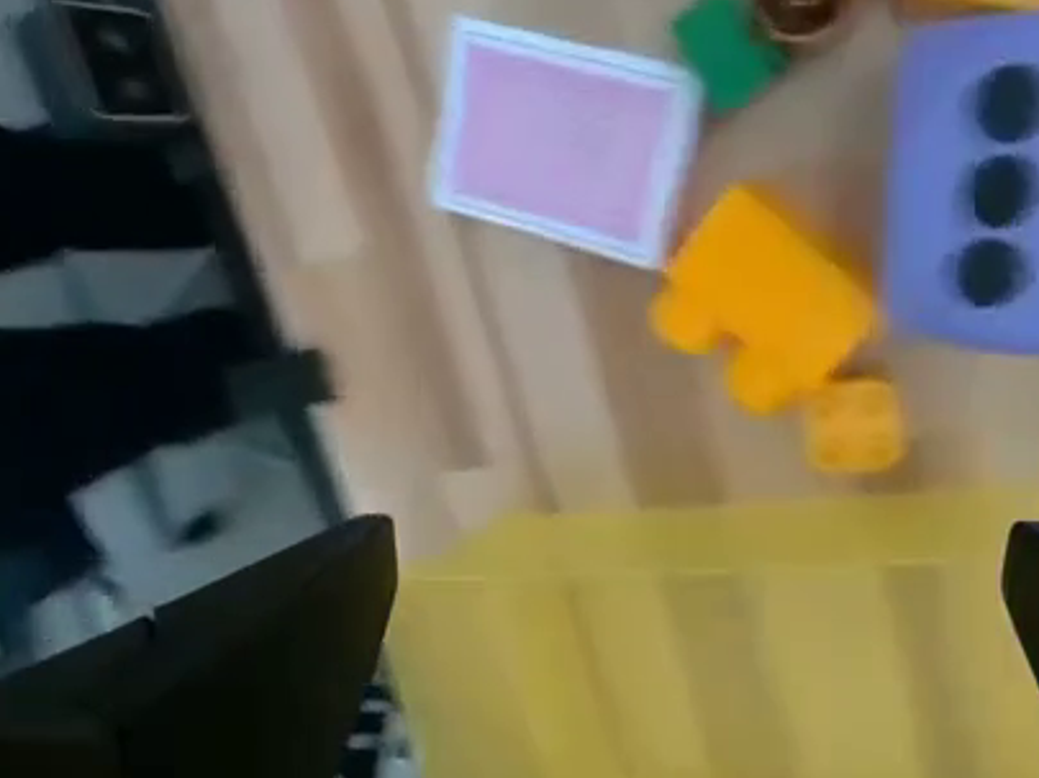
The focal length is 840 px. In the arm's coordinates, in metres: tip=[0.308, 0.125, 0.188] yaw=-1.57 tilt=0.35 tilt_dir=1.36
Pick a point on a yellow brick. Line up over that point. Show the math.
Yellow brick: at (760, 291)
Where the gripper would land: (844, 325)
Offset right in the picture ≈ -0.027 m
Offset up in the picture ≈ 0.010 m
Picture right, in the arm's axes = (cos(yaw), sin(yaw)) = (cos(-1.57), sin(-1.57)) = (0.001, -1.000)
Picture up, in the arm's axes = (-sin(yaw), cos(yaw)) = (1.000, 0.001)
Move = offset right × picture right + offset up × picture up = -0.027 × (0.001, -1.000) + 0.010 × (1.000, 0.001) = (0.010, 0.027) m
Target = tip + move = (0.308, 0.125) + (0.010, 0.027) = (0.318, 0.152) m
Distance to move = √(0.010² + 0.027²) = 0.029 m
Lined up to begin with (within 0.02 m)? 0.029 ≥ 0.02, so no
